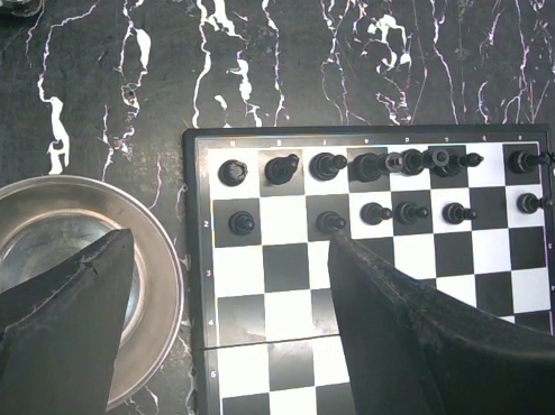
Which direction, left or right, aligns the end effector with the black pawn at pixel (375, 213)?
Right.

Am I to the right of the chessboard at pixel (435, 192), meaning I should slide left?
No.

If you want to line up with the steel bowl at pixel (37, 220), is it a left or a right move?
Left.

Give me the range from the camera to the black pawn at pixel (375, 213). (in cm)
32.8 cm.

